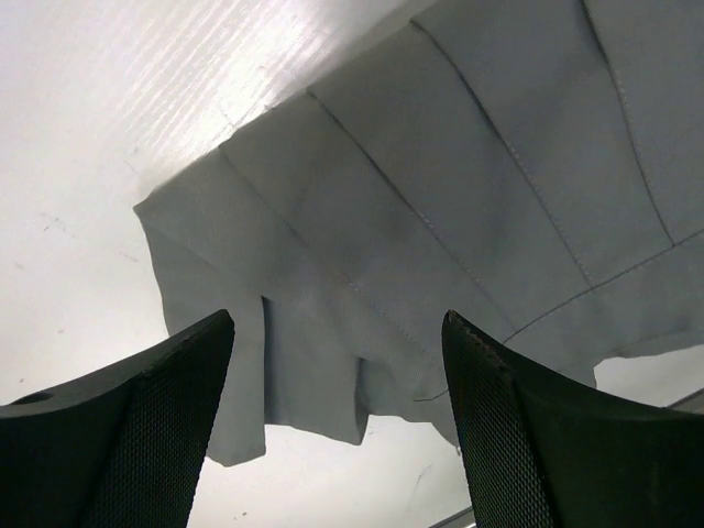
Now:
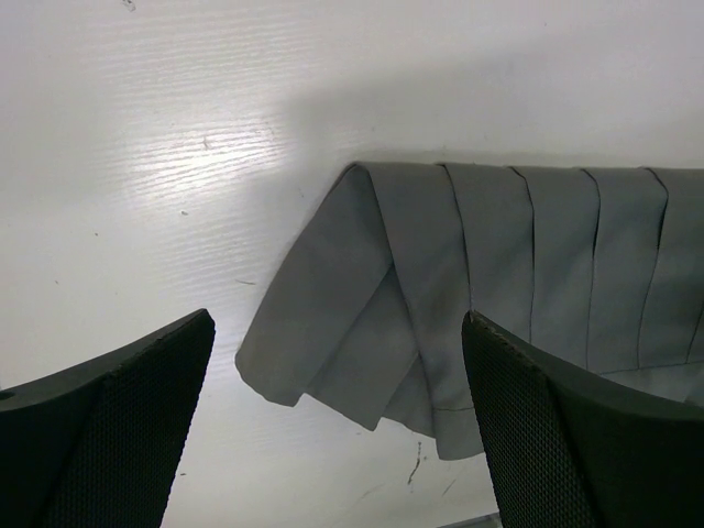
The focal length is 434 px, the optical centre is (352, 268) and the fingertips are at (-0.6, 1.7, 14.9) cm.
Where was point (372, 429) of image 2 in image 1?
[358, 443]
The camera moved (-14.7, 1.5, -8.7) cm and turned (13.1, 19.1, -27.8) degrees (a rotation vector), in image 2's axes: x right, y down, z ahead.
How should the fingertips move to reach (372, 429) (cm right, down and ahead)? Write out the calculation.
In image 1: (358, 443)
Lens distortion: small
Without the rotation = (358, 443) rotated by (-13.1, -19.1, 27.8) degrees = (71, 531)
Disparity in x = 71 - 372 = -301 px
Pixels from centre = 71 - 352 = -281 px
Depth = (focal length · move right - pixels from centre · move ahead) / disparity = (434 · (-14.7) - (-281) · (-8.7)) / (-301) = (-6379.8 - 2444.7) / (-301) = -8824.5 / (-301) = 29.3 cm
Right of the camera = (x - centre x) · depth / focal length = (372 - 352) · 29.3 / 434 = 1.4 cm
Down from the camera = (y - centre y) · depth / focal length = (429 - 268) · 29.3 / 434 = 10.9 cm
From the fingertips = (right, down, depth) - fingertips = (1.4, 10.9, 29.3) - (-0.6, 1.7, 14.9) = (2.0, 9.2, 14.4) cm
Would closing now pinch that exact spot? no
